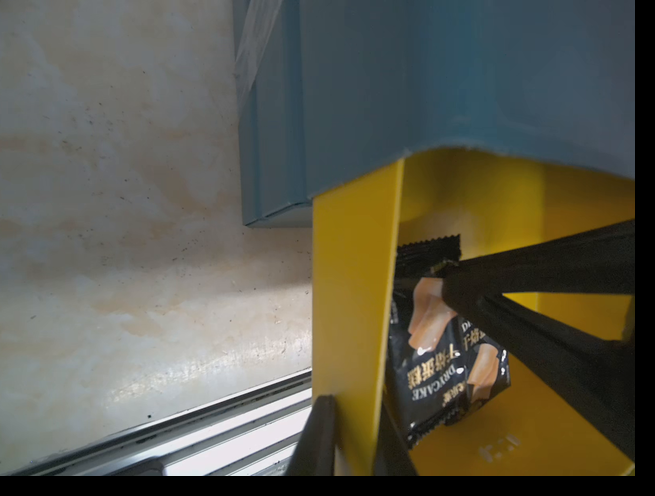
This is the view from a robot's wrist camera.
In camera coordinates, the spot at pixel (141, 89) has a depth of 22.1 centimetres.
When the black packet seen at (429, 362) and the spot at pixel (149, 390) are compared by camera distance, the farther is the spot at pixel (149, 390).
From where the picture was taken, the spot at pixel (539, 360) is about 8.2 centimetres away.
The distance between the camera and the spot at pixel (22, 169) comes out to 19.2 centimetres.
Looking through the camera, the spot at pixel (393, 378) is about 11.4 centimetres away.
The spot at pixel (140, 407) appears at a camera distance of 21.7 centimetres.
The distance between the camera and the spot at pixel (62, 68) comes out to 20.2 centimetres.
